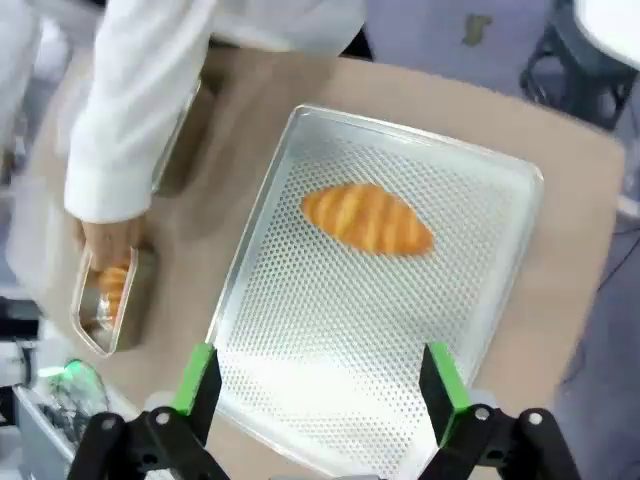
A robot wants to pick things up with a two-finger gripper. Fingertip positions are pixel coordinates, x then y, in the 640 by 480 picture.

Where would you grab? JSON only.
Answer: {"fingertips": [[359, 261], [369, 179]]}

